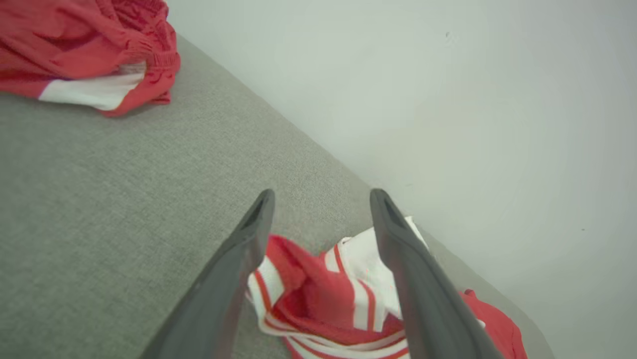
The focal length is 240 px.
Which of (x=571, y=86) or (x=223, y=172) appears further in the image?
(x=571, y=86)

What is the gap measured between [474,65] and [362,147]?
0.252 m

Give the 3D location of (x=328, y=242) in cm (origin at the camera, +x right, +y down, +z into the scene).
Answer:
(0.8, 5.0, 23.9)

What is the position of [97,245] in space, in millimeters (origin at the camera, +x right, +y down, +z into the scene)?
(-123, 30, 129)

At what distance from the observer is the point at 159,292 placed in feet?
0.438

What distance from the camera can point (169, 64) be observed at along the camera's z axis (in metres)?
0.218

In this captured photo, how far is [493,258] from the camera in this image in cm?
63.3

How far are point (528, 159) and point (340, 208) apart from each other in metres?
0.464

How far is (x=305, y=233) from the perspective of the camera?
22.8cm

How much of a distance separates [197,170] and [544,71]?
0.577 meters

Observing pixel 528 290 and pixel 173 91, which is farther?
pixel 528 290

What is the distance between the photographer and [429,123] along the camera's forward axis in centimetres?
48.8

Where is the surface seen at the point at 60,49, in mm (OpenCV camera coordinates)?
(-188, -103, 161)

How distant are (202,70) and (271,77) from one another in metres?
0.212

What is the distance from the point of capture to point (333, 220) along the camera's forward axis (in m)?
0.267

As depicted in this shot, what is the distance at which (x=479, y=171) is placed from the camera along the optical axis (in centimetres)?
52.0

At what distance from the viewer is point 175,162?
189 millimetres

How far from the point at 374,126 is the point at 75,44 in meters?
0.456

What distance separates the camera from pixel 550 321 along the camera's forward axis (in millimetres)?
704

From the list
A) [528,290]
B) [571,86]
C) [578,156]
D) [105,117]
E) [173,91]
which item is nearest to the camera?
[105,117]

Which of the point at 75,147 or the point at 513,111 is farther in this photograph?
the point at 513,111

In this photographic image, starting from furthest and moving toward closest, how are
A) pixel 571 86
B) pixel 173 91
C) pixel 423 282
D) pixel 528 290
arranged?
pixel 528 290 → pixel 571 86 → pixel 173 91 → pixel 423 282

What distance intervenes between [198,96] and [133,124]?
0.299 feet
